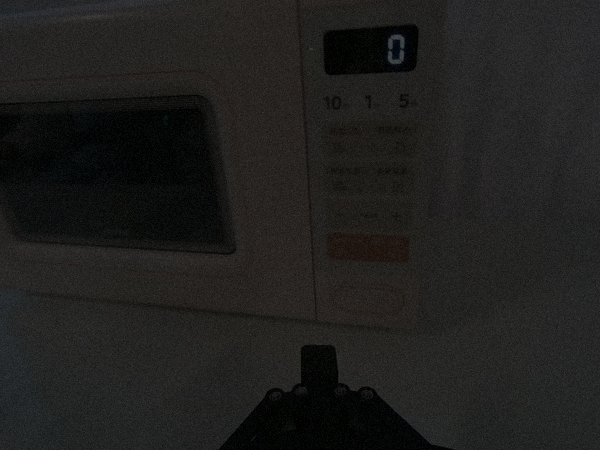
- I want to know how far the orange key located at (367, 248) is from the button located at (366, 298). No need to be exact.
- approx. 0.05 m
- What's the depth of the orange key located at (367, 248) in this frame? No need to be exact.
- approx. 0.27 m
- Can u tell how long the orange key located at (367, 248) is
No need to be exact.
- approx. 0.06 m
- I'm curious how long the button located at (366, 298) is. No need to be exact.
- approx. 0.06 m
